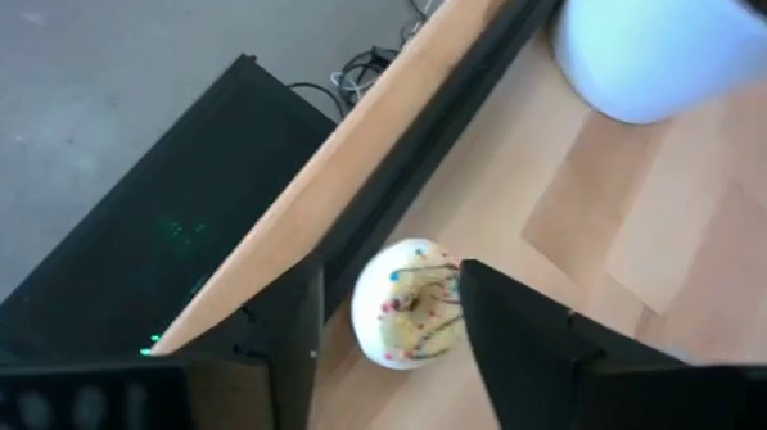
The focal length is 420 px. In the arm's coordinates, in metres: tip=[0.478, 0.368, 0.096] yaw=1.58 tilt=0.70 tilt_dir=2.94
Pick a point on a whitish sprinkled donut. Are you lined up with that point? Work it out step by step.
Whitish sprinkled donut: pixel (410, 317)
Spot straight below the gripper: (370, 291)
Error right in the picture ≈ 0.014 m
Error up in the picture ≈ -0.008 m
Picture right, in the arm's axes = (cos(yaw), sin(yaw)) = (cos(1.58), sin(1.58)) = (-0.009, 1.000)
Picture up, in the arm's axes = (-sin(yaw), cos(yaw)) = (-1.000, -0.009)
Move = error right × picture right + error up × picture up = 0.014 × (-0.009, 1.000) + (-0.008) × (-1.000, -0.009) = (0.008, 0.014) m
New position = tip + move = (0.478, 0.368) + (0.008, 0.014) = (0.486, 0.382) m
Length of the move = √(0.008² + 0.014²) = 0.016 m
Lined up (within 0.02 m)? 0.016 < 0.02, so yes
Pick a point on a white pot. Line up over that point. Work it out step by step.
White pot: pixel (645, 45)
Spot straight below the gripper: (370, 291)
Error right in the picture ≈ 0.121 m
Error up in the picture ≈ 0.108 m
Picture right, in the arm's axes = (cos(yaw), sin(yaw)) = (cos(1.58), sin(1.58)) = (-0.009, 1.000)
Picture up, in the arm's axes = (-sin(yaw), cos(yaw)) = (-1.000, -0.009)
Move = error right × picture right + error up × picture up = 0.121 × (-0.009, 1.000) + 0.108 × (-1.000, -0.009) = (-0.109, 0.120) m
New position = tip + move = (0.478, 0.368) + (-0.109, 0.120) = (0.369, 0.488) m
Length of the move = √((-0.109)² + 0.120²) = 0.162 m
Lined up before moving (within 0.02 m)? 0.162 ≥ 0.02, so no
